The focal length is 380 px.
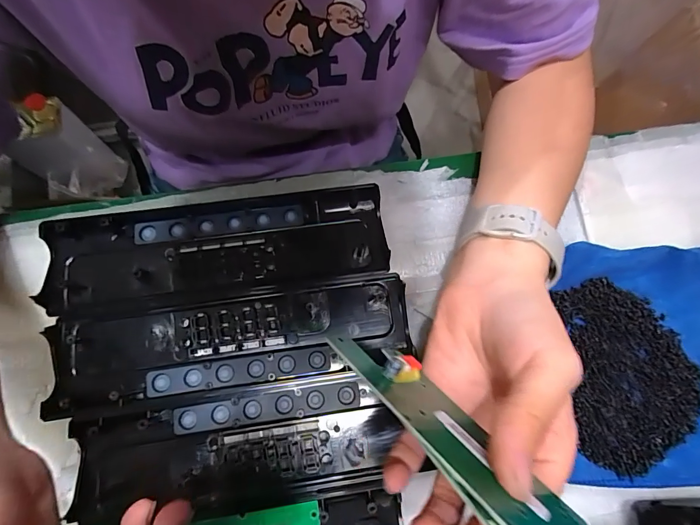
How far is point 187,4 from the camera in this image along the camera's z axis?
208mm

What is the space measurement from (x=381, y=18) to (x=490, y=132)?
116 mm

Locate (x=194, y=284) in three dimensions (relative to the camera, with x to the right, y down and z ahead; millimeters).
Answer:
(-116, 16, 285)

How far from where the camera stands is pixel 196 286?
284 millimetres

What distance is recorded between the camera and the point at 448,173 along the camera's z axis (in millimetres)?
323

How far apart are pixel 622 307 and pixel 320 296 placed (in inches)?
8.84

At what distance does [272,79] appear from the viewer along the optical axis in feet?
0.884

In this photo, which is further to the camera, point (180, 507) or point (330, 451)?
point (330, 451)

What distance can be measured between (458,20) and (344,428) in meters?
0.309

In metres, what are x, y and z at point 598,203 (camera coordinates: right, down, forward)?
(0.201, -0.048, 0.308)

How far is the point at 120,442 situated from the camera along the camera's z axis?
255 millimetres

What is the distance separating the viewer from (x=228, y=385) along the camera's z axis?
26.8 centimetres

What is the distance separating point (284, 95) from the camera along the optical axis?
28.4cm

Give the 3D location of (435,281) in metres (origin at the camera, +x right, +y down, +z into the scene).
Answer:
(0.066, 0.015, 0.295)

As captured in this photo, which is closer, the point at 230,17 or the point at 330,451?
the point at 230,17

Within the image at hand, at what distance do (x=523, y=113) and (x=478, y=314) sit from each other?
0.548 feet

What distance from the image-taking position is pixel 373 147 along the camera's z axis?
45.8cm

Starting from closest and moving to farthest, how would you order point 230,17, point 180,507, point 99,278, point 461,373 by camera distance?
1. point 180,507
2. point 461,373
3. point 230,17
4. point 99,278

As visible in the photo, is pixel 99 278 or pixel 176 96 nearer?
pixel 176 96

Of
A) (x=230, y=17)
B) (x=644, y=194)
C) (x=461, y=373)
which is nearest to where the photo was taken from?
(x=461, y=373)

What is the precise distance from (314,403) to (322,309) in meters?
0.067

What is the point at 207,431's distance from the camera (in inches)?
10.28
